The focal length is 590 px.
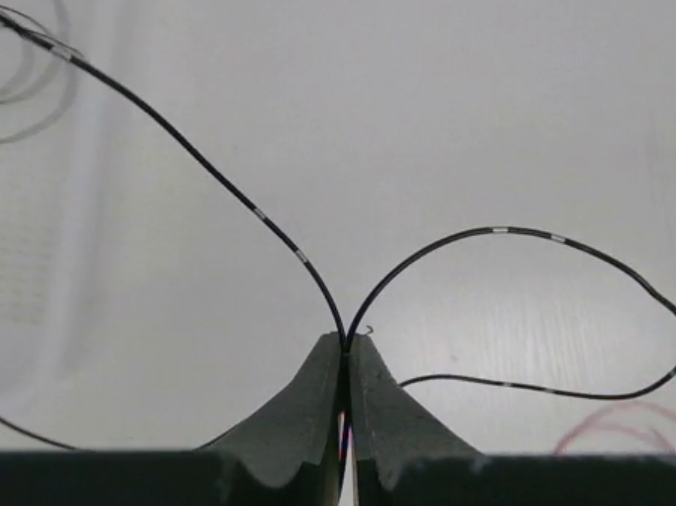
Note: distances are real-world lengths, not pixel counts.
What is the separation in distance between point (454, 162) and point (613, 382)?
7.76 inches

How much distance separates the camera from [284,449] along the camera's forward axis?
0.075m

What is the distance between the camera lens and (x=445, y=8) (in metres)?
0.445

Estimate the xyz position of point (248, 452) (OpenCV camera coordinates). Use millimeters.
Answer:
(-12, 26, 74)

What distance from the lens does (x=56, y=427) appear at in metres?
0.422

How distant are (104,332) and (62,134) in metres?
0.151

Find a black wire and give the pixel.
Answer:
(529, 231)

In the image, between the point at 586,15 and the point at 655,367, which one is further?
the point at 586,15

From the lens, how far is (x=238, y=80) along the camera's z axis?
44.4cm

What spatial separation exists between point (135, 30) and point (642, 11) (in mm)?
383

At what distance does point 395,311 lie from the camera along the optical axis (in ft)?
1.393

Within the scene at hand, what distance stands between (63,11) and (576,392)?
472 millimetres

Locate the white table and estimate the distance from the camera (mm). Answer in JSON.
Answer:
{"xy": [499, 44], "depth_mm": 442}

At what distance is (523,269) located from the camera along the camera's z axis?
425 millimetres

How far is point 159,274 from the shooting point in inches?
16.99

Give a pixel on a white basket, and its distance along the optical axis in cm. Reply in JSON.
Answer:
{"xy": [86, 209], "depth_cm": 43.5}

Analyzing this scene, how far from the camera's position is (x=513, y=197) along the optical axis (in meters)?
0.431

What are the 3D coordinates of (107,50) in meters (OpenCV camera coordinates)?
(-0.175, -0.152, 0.444)
